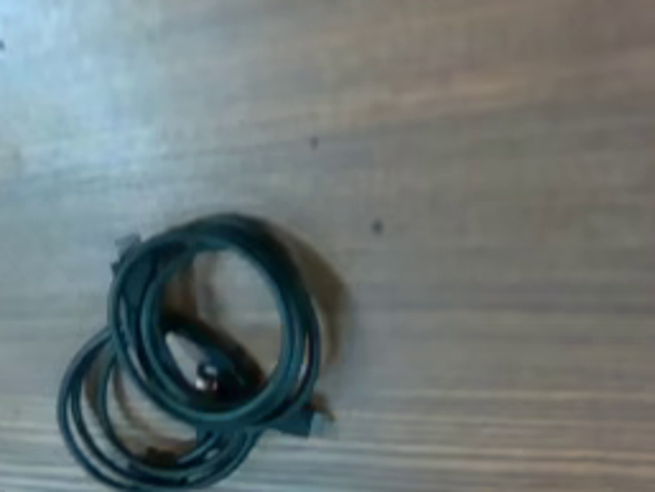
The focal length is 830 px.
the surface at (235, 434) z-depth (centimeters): 39.7
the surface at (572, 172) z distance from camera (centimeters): 34.4
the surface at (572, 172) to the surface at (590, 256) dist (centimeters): 3.4
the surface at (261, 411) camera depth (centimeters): 36.5
